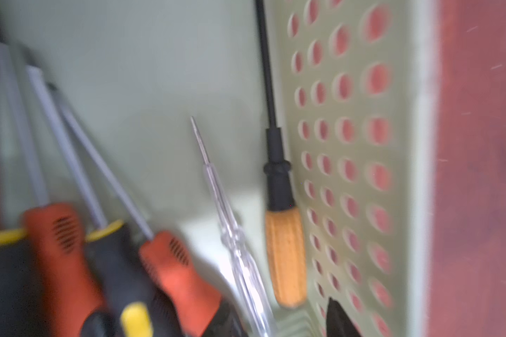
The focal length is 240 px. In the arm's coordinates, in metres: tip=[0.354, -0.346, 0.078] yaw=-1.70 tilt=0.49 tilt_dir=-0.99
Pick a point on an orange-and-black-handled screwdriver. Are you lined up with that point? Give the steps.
Orange-and-black-handled screwdriver: pixel (79, 319)
Spot straight below the gripper: (250, 246)
Offset right in the picture ~ -0.080 m
Offset up in the picture ~ -0.011 m
Picture right, in the arm's axes = (cos(yaw), sin(yaw)) = (cos(-1.70), sin(-1.70)) = (-0.129, -0.992)
Picture up, in the arm's axes = (-sin(yaw), cos(yaw)) = (0.992, -0.129)
Move = offset right * picture right + offset up * picture up = -0.080 * (-0.129, -0.992) + (-0.011) * (0.992, -0.129) = (-0.001, 0.081) m
Target = tip + move = (0.354, -0.346) + (-0.001, 0.081) = (0.353, -0.265) m
Distance to move = sqrt((-0.001)**2 + 0.081**2) = 0.081 m
Lined up (within 0.02 m)? 0.081 >= 0.02, so no
